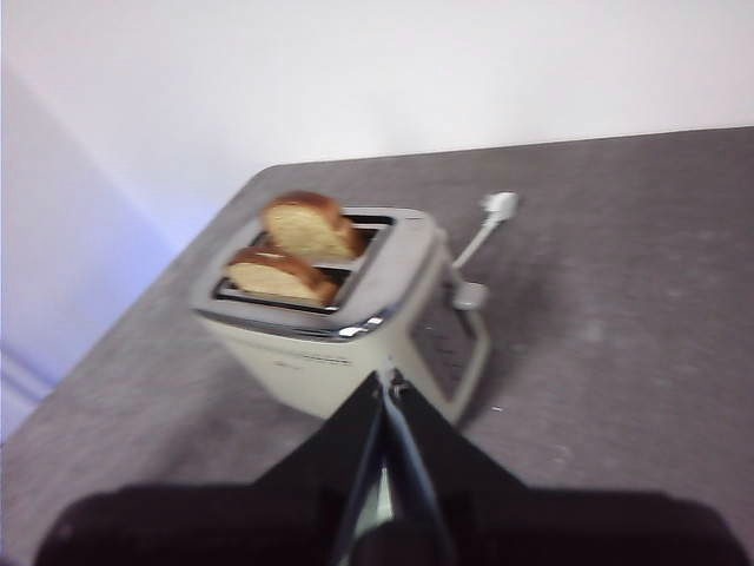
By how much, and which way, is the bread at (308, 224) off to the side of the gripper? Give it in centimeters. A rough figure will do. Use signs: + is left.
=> 7
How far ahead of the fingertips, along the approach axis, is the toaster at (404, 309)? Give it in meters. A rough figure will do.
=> 0.28
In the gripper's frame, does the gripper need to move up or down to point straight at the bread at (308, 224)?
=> down
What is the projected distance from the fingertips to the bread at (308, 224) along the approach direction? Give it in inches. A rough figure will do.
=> 15
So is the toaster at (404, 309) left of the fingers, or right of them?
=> right
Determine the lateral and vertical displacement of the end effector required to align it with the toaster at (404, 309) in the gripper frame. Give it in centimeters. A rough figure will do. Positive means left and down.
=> [-1, 10]
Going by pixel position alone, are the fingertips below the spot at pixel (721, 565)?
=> no
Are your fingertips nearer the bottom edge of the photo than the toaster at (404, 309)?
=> yes
